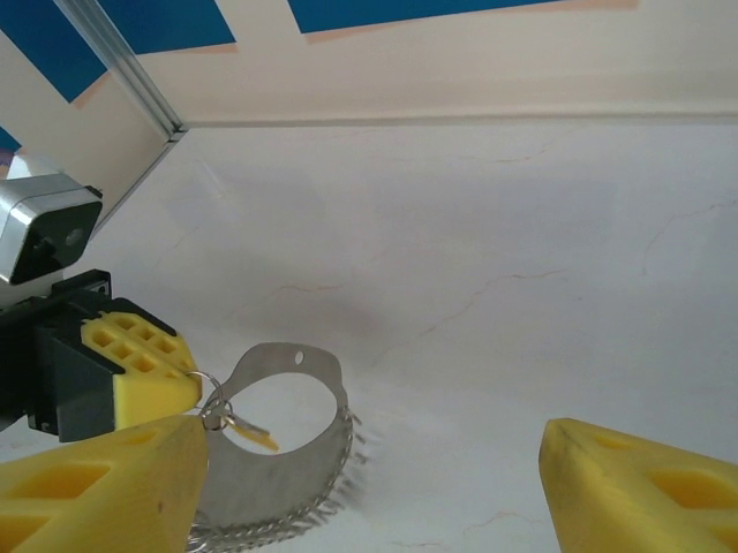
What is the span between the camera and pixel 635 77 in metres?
0.506

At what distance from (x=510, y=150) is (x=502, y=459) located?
1.190ft

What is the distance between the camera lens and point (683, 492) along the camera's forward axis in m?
0.071

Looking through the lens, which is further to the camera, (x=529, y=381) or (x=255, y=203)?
(x=255, y=203)

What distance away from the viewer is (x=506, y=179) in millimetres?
521

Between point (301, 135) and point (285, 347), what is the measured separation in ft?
1.255

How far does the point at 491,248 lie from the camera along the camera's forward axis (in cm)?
46.8

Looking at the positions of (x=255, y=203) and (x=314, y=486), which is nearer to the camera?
(x=314, y=486)

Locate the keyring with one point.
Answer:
[278,354]

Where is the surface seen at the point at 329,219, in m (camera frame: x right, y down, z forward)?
(-0.047, -0.072, 0.572)

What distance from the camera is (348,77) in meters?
0.664

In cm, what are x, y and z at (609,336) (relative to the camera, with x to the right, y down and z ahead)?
(20.2, 5.0, 37.5)

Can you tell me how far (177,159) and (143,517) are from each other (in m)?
0.822

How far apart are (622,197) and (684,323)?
0.490 ft

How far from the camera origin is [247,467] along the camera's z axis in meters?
0.404

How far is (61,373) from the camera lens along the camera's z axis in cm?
21.0

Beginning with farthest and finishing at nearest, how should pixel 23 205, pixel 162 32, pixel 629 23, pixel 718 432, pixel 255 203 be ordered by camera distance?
pixel 162 32, pixel 255 203, pixel 629 23, pixel 718 432, pixel 23 205

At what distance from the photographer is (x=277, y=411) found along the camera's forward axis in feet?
1.409

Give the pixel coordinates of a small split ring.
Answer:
[205,386]
